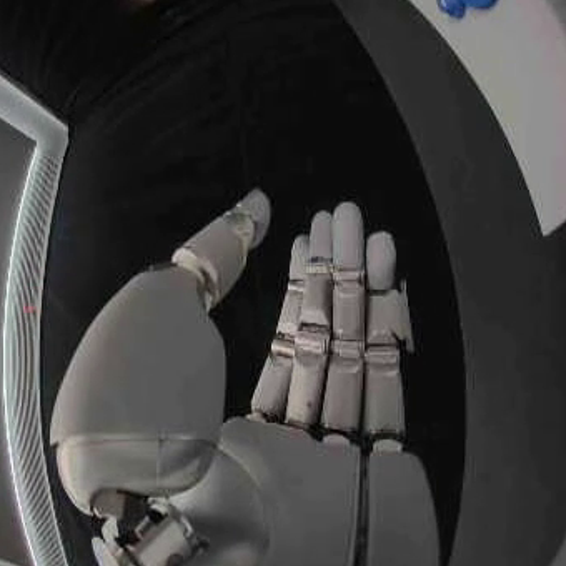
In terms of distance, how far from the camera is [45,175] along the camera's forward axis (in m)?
0.905

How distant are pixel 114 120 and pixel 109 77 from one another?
291mm

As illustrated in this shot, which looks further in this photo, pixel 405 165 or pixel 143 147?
pixel 143 147

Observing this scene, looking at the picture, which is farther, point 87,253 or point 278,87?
point 87,253

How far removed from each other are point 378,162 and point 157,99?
934mm

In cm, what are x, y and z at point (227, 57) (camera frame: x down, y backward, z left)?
(-72.3, -72.0, 18.7)

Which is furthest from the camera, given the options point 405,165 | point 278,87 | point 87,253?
point 87,253

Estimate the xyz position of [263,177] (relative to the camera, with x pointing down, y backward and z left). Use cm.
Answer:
(-25.1, -64.8, 5.1)

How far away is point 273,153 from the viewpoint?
0.646m

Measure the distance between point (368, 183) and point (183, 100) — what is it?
748 mm

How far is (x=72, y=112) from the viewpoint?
0.917 meters

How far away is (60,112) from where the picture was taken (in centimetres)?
87.2

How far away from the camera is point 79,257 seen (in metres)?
0.856

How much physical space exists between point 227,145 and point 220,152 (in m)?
0.029

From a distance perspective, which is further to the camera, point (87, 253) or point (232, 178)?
point (87, 253)

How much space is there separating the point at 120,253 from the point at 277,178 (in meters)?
0.671

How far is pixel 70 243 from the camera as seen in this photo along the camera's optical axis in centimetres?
89.0

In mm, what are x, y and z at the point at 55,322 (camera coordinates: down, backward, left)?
(182, -893, 1330)

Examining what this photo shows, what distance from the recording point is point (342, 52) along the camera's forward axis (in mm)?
614

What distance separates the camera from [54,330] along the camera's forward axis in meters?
0.895

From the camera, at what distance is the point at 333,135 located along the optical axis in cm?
60.5

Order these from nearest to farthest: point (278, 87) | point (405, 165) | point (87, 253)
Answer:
1. point (405, 165)
2. point (278, 87)
3. point (87, 253)

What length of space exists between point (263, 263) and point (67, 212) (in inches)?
50.78
